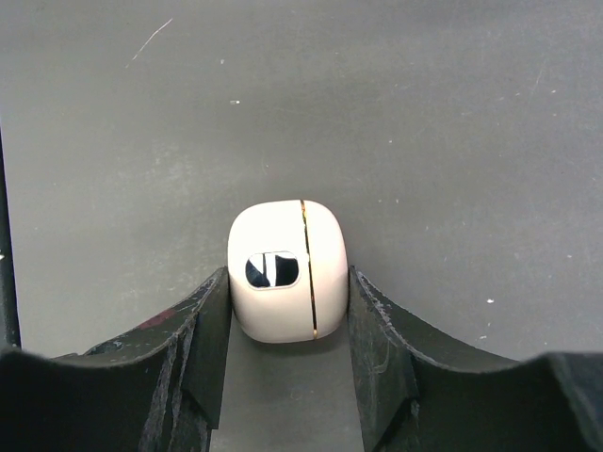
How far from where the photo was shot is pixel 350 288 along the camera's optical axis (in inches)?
5.23

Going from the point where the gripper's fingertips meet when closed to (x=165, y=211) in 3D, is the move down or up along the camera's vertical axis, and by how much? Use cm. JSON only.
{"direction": "up", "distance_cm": 2.8}

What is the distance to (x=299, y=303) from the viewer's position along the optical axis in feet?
0.42

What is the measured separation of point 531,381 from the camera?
3.7cm

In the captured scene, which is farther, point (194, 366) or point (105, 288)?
point (105, 288)

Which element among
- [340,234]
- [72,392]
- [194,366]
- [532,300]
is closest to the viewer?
[72,392]

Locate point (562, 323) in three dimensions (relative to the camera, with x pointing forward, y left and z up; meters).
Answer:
(0.159, -0.114, -0.041)

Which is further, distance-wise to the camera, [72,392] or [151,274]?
[151,274]

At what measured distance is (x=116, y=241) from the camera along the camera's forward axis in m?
0.15

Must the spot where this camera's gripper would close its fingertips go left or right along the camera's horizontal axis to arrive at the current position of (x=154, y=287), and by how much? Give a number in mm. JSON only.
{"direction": "left", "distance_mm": 56}

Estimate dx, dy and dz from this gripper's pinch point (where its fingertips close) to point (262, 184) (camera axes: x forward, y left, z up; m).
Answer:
(0.012, 0.013, 0.040)

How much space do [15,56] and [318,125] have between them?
0.14 metres

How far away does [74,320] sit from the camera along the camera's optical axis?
0.479ft

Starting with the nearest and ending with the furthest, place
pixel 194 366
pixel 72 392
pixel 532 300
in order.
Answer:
pixel 72 392 → pixel 194 366 → pixel 532 300

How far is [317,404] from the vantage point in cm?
14.7

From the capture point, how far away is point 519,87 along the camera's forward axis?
0.583 ft

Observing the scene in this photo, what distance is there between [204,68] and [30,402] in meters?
0.16

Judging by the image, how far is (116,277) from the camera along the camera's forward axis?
0.15 metres

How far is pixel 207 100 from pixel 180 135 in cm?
2.0

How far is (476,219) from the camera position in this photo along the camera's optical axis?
16.4 centimetres

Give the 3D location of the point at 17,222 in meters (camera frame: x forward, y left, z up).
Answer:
(0.151, 0.117, 0.003)

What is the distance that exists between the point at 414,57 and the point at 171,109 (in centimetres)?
11.6

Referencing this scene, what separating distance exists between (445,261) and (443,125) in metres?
0.06

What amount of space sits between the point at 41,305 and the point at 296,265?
10.5 centimetres

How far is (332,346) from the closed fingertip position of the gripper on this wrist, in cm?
3.2

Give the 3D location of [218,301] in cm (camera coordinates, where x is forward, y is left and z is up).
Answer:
(11.4, 2.6, -2.3)
